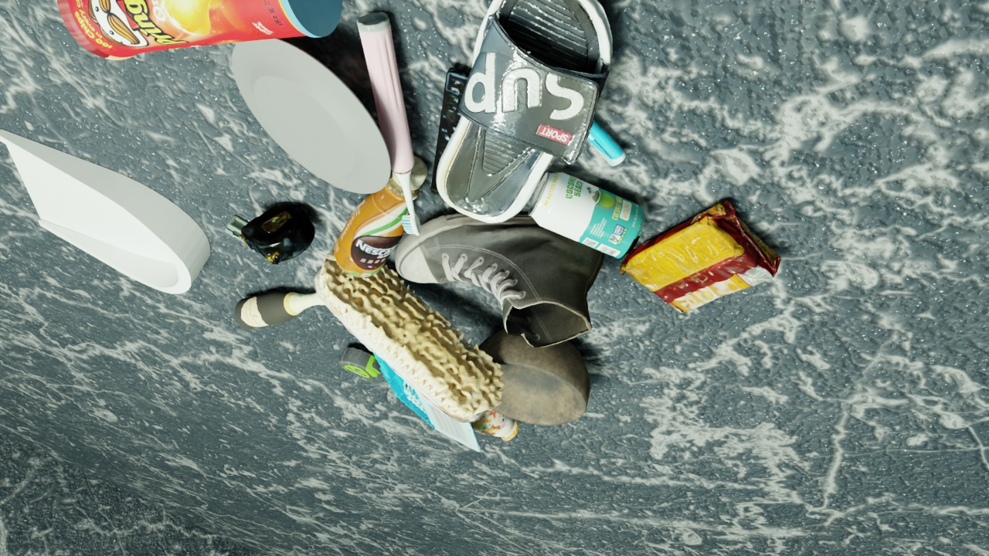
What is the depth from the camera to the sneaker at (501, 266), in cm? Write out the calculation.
Edge pixels: (405, 236), (591, 329)
Real size parallel to the image plane ~ 21.6 cm
Size in pixels = sqrt((591 - 405)**2 + (329 - 236)**2) = 208 px
Focal length ~ 710 px
Depth = focal length * real size / size in pixels = 710 * 21.6 / 208 = 73.7 cm
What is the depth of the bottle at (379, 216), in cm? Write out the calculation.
Edge pixels: (421, 158), (346, 271)
Real size parallel to the image plane ~ 14.4 cm
Size in pixels = sqrt((421 - 346)**2 + (271 - 158)**2) = 136 px
Depth = focal length * real size / size in pixels = 710 * 14.4 / 136 = 75.2 cm
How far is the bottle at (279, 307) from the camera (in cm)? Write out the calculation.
Edge pixels: (235, 318), (319, 298)
Real size parallel to the image plane ~ 12.0 cm
Size in pixels = sqrt((319 - 235)**2 + (318 - 298)**2) = 86 px
Depth = focal length * real size / size in pixels = 710 * 12.0 / 86 = 99.1 cm
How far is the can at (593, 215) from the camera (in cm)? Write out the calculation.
Edge pixels: (537, 191), (639, 235)
Real size parallel to the image plane ~ 10.5 cm
Size in pixels = sqrt((639 - 537)**2 + (235 - 191)**2) = 111 px
Depth = focal length * real size / size in pixels = 710 * 10.5 / 111 = 67.2 cm
